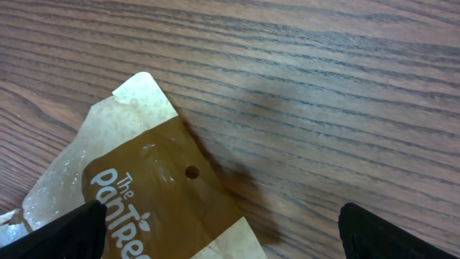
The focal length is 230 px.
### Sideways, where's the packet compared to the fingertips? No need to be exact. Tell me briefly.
Measured left/right from the fingertips, the packet sits 2 inches left.

